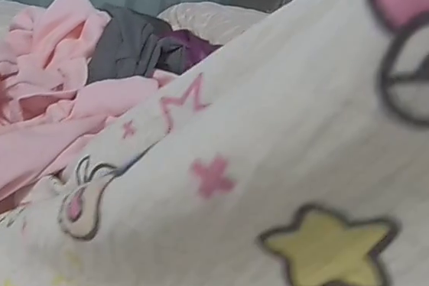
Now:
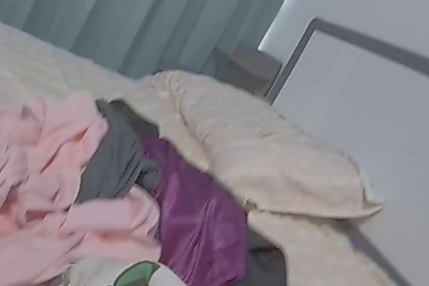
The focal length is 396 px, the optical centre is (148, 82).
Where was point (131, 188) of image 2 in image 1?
[155, 71]
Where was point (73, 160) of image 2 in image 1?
[74, 53]
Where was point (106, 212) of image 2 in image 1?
[125, 89]
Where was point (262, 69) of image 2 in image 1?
out of view
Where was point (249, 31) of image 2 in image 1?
out of view
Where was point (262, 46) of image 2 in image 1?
out of view
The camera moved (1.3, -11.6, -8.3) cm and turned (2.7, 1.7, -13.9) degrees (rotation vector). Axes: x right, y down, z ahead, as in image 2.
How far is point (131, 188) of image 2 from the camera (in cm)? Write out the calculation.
Match in image 1: (155, 71)
Lens distortion: small
With the camera's turn undone = (155, 71) rotated by (-2.7, -1.7, 13.9) degrees = (144, 90)
Disparity in y = 90 − 188 = -98 px
Pixels from centre = 90 − 82 = 8 px
Depth = (focal length × move down − pixels from centre × move ahead) ÷ disparity = (396 × (-11.6) − 8 × (-8.3)) ÷ (-98) = (-4593.6 − (-66.4)) ÷ (-98) = -4527.2 ÷ (-98) = 46.2 cm
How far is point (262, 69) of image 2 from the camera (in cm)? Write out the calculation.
Match in image 1: out of view, so can't triangulate
Estimated depth ≈ 148.0 cm
